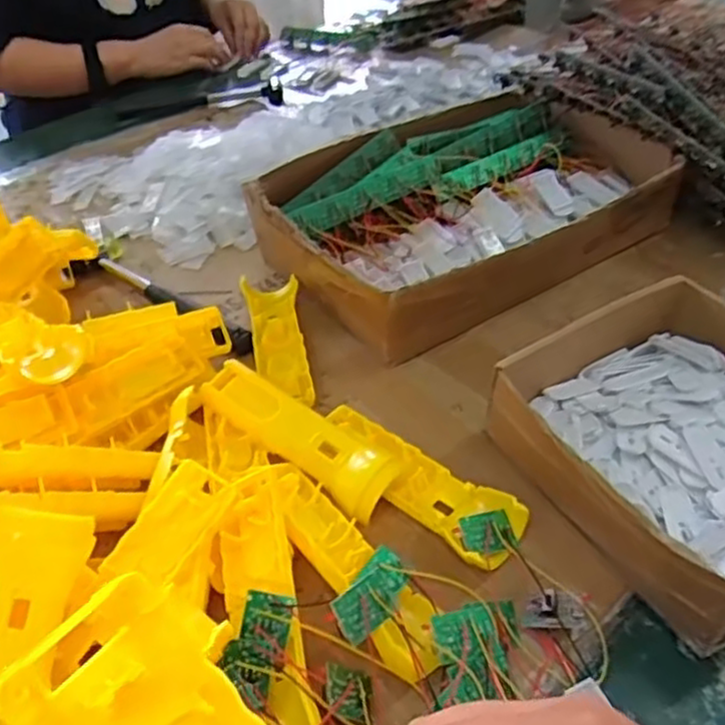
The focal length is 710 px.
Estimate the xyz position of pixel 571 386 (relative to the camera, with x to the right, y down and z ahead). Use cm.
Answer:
(15.6, 1.8, 53.1)

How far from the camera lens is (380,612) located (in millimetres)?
383

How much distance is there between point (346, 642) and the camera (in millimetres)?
374

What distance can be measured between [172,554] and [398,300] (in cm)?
25.3

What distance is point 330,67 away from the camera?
1076 millimetres

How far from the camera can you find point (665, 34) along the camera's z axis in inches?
31.87

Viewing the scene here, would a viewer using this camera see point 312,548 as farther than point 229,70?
No

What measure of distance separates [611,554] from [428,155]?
0.443 metres

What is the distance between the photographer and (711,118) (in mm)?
653

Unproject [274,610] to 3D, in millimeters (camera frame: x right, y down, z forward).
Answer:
(-46, 130, 371)

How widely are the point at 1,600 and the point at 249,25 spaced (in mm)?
1024

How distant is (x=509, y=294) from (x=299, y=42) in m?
0.782

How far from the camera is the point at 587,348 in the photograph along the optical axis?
1.730 feet

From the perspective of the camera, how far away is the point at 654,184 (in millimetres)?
625

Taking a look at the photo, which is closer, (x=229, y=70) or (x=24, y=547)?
(x=24, y=547)

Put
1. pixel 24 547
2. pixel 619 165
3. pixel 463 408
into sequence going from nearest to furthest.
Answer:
1. pixel 24 547
2. pixel 463 408
3. pixel 619 165

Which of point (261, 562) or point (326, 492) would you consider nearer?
point (261, 562)

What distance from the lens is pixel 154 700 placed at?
179 mm

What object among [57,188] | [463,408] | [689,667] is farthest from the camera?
[57,188]

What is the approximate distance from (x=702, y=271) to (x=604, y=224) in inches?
4.70

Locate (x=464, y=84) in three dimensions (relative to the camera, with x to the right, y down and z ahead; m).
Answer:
(0.139, -0.379, 0.968)

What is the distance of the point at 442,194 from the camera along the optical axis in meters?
0.699

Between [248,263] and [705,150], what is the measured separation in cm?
44.0
